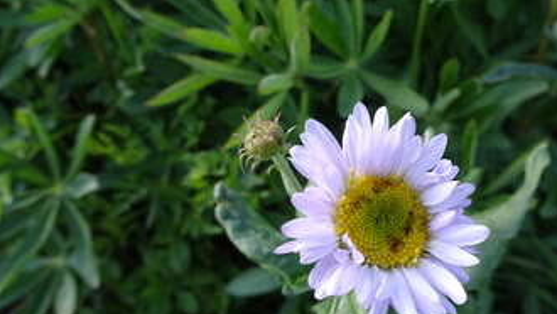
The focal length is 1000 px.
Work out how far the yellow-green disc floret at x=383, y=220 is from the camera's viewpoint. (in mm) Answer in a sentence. The yellow-green disc floret at x=383, y=220 lies at roughly 183 millimeters from the camera.
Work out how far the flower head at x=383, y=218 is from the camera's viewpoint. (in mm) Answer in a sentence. The flower head at x=383, y=218 lies at roughly 184 millimeters from the camera.
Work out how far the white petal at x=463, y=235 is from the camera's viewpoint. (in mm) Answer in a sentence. The white petal at x=463, y=235 lies at roughly 175 millimeters from the camera.
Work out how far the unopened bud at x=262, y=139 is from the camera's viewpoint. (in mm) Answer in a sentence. The unopened bud at x=262, y=139 lies at roughly 174 millimeters from the camera.
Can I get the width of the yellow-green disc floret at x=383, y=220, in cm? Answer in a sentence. The span of the yellow-green disc floret at x=383, y=220 from edge to edge is 1.5 centimeters.
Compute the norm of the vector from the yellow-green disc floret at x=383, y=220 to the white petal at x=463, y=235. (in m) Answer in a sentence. The yellow-green disc floret at x=383, y=220 and the white petal at x=463, y=235 sit about 0.016 meters from each other.
